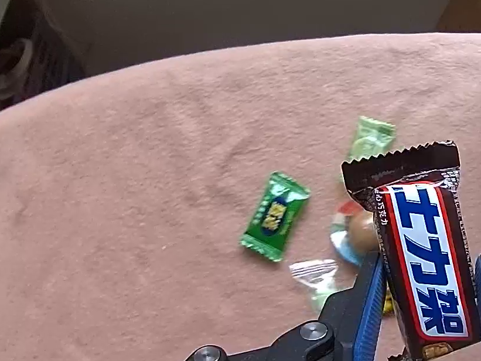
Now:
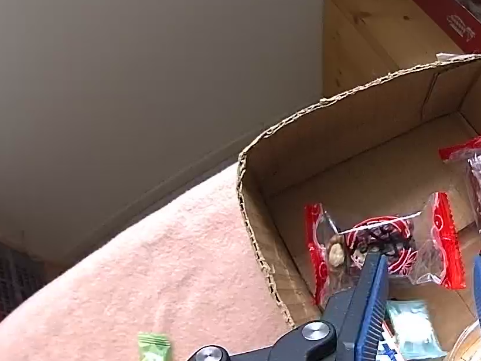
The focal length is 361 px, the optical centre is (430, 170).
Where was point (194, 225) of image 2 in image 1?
[445, 56]
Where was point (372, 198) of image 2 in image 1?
out of view
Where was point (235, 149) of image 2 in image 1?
hidden
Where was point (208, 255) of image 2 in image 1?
[453, 82]
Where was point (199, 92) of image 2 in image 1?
out of view
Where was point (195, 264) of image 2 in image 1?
[440, 84]
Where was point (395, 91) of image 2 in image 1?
out of view
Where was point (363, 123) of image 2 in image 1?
out of view
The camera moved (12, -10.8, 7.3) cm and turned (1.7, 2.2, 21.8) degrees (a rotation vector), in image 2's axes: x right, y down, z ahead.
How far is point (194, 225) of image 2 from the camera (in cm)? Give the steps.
Same point in image 1: (445, 56)
Lens distortion: too large to triangulate
Estimated depth ~ 19.2 cm
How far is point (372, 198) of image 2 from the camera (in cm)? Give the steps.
Same point in image 1: out of view, so can't triangulate
Estimated depth ~ 22.6 cm
